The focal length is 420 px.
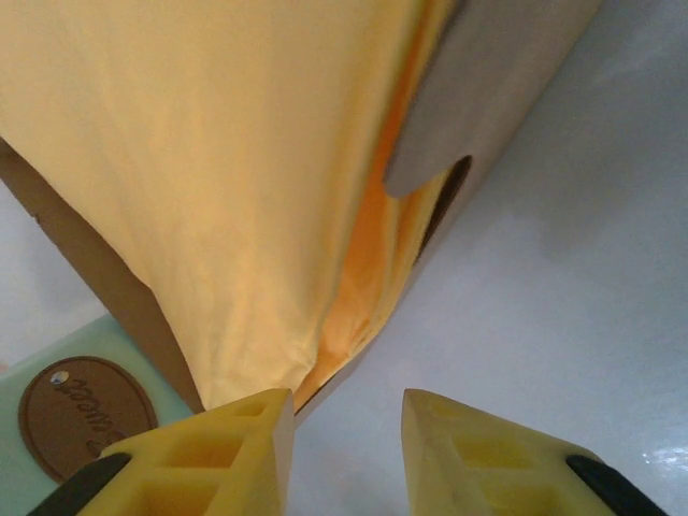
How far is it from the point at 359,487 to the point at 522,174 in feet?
0.70

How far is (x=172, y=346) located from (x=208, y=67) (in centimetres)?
12.8

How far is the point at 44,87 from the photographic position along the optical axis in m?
0.15

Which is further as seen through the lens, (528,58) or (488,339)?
(488,339)

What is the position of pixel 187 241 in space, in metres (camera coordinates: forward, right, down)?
(0.136, -0.050, -0.005)

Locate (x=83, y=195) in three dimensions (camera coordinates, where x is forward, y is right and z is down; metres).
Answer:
(0.187, -0.115, -0.028)

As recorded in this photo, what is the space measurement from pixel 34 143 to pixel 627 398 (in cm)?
24.3

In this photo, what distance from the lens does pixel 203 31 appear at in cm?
8.6

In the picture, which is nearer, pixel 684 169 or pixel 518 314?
pixel 684 169

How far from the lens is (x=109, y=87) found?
122 millimetres

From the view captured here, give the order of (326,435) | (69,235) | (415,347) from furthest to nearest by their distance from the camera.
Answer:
(326,435) > (69,235) > (415,347)

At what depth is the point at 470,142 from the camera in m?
0.07

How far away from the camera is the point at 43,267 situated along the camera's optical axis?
1.376 feet

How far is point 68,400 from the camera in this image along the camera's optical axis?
0.527ft

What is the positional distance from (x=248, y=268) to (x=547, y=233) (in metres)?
0.07

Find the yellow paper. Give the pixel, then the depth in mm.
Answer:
(215, 161), 104 mm

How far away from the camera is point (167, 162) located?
0.396 feet

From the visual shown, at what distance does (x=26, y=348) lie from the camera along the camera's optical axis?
0.50 m
